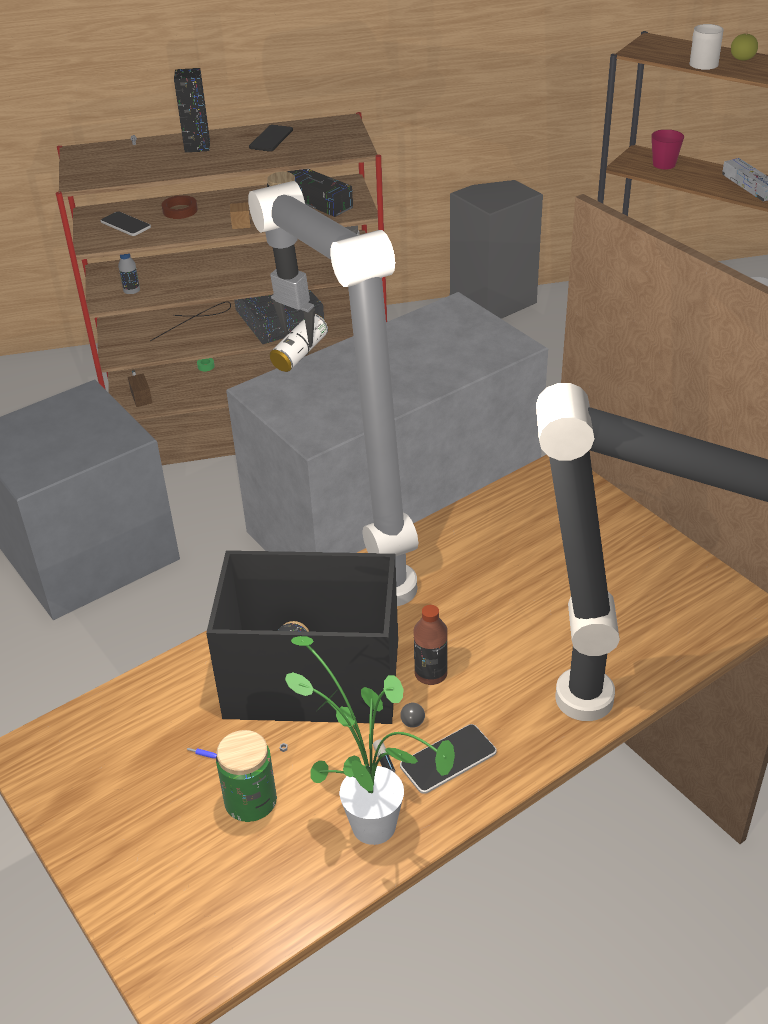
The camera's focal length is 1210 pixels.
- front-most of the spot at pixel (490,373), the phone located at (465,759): phone located at (465,759)
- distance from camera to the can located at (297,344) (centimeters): 236
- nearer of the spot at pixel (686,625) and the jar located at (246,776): jar located at (246,776)
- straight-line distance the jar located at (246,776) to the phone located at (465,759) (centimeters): 38
